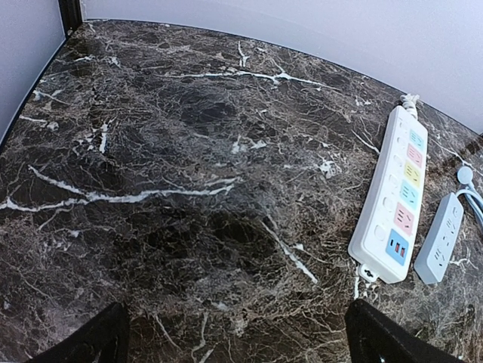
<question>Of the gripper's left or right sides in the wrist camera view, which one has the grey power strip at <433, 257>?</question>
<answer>right</answer>
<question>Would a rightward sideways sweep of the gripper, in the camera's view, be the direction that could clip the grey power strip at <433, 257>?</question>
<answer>yes</answer>
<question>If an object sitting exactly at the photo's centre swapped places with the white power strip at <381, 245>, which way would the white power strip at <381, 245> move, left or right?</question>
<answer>left</answer>
